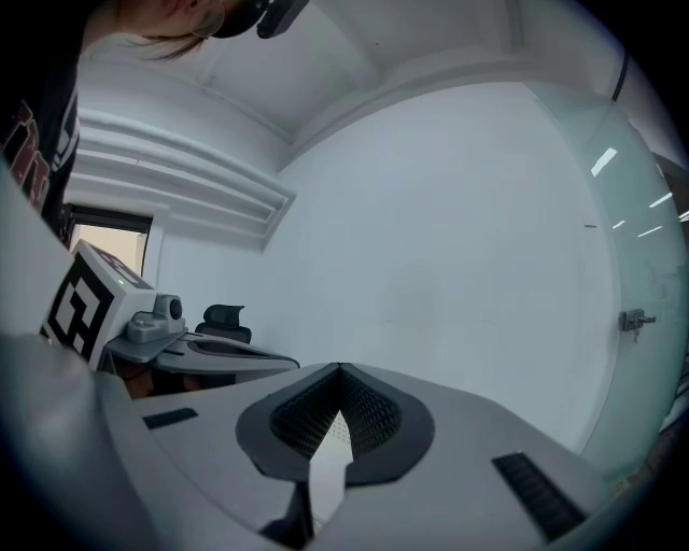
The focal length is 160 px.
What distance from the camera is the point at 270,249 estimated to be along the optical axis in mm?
1453

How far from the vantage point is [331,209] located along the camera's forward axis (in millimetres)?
1059

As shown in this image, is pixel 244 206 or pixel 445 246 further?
pixel 244 206

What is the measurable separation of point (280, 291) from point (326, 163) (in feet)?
3.644

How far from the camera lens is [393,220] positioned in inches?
31.85

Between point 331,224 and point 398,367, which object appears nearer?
point 398,367

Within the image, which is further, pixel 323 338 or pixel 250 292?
pixel 250 292

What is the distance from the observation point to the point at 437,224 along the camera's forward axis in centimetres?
68.1

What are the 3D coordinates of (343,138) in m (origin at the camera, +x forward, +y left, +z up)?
(1.044, -0.016, 1.134)

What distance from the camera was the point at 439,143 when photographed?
656 mm

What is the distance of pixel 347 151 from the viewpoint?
1016 millimetres

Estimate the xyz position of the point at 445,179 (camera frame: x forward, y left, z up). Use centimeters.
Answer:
(65.5, -51.4, 51.2)

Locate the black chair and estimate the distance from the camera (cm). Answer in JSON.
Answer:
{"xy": [223, 318], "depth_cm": 95.1}

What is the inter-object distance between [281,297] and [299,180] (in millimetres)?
1049

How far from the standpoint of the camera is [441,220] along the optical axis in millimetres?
670

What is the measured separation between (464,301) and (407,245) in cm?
36.9

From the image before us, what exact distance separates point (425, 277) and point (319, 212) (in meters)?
0.842

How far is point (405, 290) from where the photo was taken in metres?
0.757
